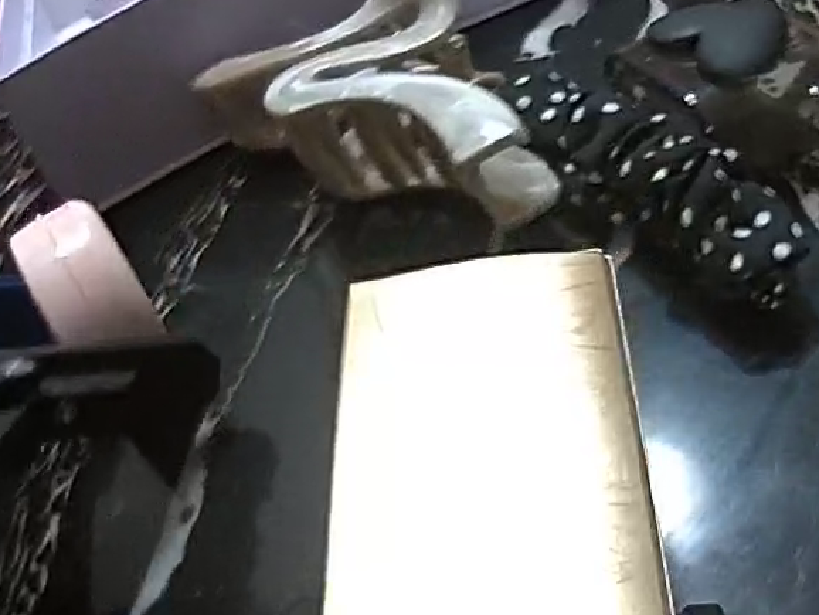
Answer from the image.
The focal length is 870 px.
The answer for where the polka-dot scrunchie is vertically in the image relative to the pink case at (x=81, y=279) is up.
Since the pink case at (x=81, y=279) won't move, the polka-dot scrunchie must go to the left in the image to meet it.
